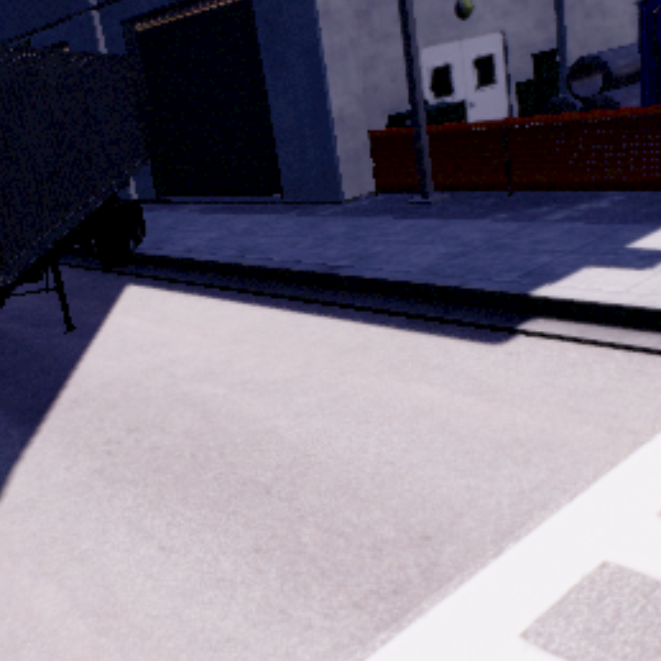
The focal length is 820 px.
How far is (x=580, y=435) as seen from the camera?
6.35 meters

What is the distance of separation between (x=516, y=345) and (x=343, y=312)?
7.91ft

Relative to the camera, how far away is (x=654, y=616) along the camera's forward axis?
14.6 ft

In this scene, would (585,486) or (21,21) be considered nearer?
(585,486)

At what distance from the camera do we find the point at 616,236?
34.3 ft

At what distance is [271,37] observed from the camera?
53.5ft

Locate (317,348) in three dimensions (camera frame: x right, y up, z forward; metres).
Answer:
(-0.21, -0.18, 8.87)

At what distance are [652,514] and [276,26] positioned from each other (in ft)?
43.6

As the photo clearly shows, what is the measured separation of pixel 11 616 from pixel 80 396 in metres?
3.74

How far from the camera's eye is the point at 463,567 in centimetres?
496

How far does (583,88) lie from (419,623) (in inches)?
684

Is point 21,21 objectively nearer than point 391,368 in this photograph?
No

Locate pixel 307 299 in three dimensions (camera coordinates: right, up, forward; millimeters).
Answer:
(-376, 403, 10541)

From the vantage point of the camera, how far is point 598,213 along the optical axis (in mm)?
12334

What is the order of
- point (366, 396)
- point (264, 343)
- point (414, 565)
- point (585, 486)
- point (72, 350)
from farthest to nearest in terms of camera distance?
point (72, 350) → point (264, 343) → point (366, 396) → point (585, 486) → point (414, 565)

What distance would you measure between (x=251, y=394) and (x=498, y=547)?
10.9 ft

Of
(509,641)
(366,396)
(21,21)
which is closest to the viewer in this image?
(509,641)

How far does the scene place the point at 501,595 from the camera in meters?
4.69

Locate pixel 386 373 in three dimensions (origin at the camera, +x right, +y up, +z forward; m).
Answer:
(0.46, -0.40, 7.94)

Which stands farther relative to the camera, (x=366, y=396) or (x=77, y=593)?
(x=366, y=396)

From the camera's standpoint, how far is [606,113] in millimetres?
12911

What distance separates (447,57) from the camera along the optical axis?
18.3 m

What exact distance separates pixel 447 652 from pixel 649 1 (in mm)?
16042
